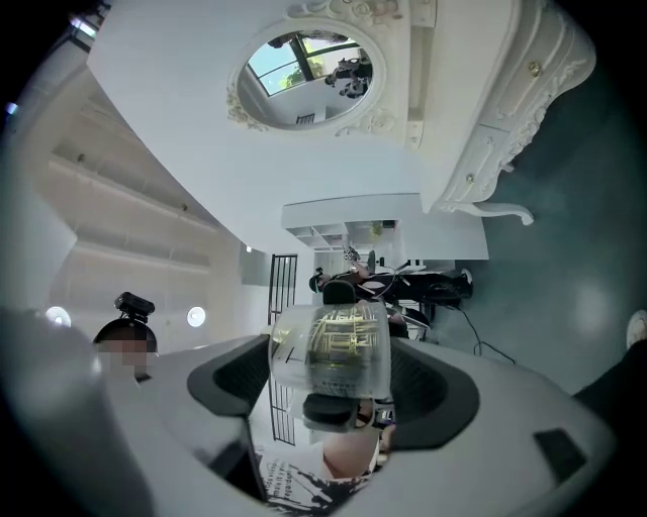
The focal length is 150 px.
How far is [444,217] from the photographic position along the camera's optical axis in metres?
1.080

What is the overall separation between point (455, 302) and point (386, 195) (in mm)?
1324

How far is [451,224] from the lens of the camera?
3.443 ft

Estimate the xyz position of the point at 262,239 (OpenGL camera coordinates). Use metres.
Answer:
(-1.216, 0.379, -2.830)

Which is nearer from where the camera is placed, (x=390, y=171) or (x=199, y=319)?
(x=390, y=171)

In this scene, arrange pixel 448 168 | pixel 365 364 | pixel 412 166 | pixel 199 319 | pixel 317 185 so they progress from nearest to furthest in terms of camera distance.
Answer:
pixel 365 364 < pixel 448 168 < pixel 412 166 < pixel 317 185 < pixel 199 319

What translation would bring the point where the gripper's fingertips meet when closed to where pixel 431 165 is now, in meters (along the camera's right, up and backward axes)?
(0.466, 0.461, -0.414)

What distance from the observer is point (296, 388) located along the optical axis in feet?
0.280

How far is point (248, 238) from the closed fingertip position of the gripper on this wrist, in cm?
312.5

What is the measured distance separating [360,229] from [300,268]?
2.645 m

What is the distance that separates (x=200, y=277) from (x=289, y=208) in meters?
3.634

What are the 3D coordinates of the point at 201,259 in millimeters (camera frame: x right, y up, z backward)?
(-3345, 8, -3492)

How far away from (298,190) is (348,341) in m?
1.388

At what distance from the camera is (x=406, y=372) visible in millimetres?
70

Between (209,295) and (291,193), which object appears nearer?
(291,193)

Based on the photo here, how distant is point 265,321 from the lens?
163.07 inches

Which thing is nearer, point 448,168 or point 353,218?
point 448,168

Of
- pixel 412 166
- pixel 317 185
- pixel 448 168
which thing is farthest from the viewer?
pixel 317 185

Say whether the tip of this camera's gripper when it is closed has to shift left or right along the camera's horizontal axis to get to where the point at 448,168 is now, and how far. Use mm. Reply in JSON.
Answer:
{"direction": "right", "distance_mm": 433}

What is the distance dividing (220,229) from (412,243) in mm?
4883

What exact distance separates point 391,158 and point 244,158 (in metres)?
0.983

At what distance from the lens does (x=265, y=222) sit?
6.651 ft

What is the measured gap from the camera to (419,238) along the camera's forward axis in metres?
1.142

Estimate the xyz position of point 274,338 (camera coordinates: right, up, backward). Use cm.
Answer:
(-3.6, -5.7, -9.9)

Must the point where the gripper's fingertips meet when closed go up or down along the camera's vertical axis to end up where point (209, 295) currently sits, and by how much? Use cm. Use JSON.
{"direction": "down", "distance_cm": 94.6}

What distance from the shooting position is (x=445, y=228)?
1066 mm

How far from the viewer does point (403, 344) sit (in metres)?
0.082
